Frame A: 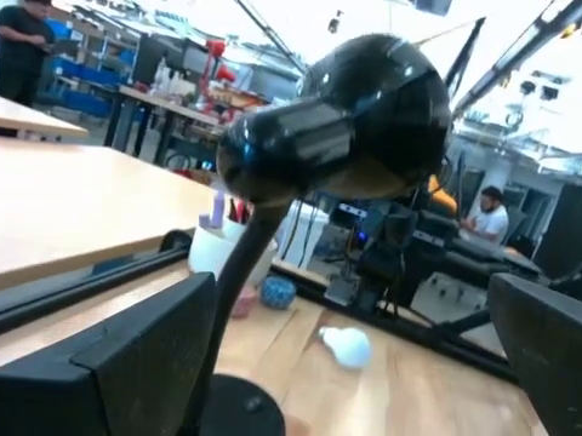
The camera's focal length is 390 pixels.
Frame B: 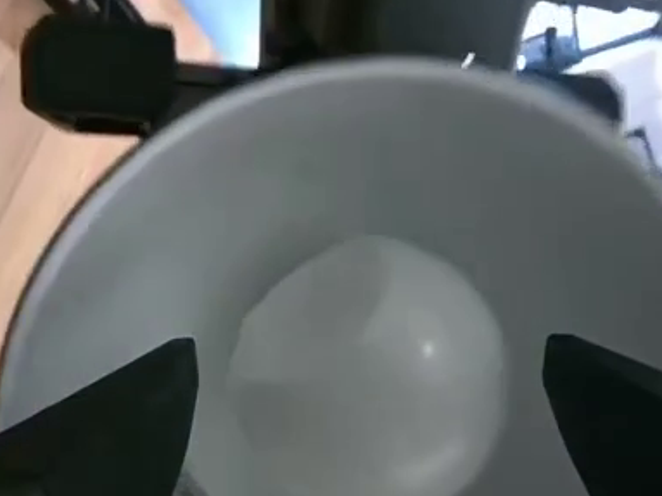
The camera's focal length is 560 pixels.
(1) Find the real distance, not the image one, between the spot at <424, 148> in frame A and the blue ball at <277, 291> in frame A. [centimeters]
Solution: 49.3
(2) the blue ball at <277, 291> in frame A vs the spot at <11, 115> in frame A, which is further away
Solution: spot at <11, 115> in frame A
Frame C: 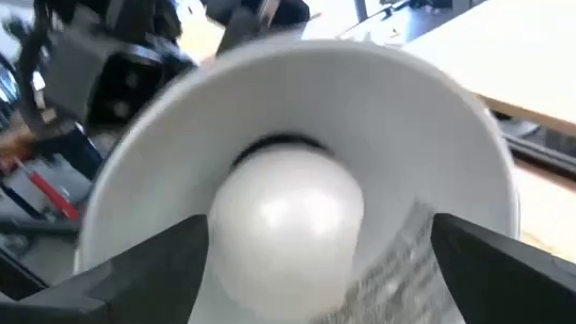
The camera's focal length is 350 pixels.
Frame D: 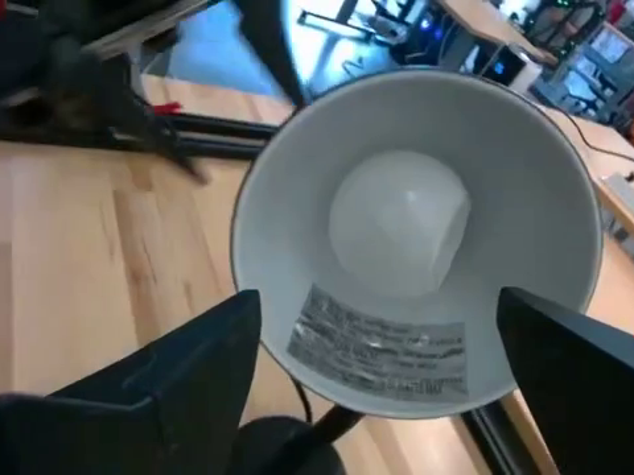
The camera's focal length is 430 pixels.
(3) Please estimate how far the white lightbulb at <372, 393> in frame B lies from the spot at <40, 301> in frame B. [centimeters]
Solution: 8.1
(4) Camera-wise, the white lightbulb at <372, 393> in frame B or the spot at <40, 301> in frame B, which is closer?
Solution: spot at <40, 301> in frame B
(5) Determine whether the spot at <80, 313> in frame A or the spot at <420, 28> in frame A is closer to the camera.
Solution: spot at <80, 313> in frame A
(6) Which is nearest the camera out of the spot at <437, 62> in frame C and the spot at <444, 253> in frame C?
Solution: spot at <444, 253> in frame C
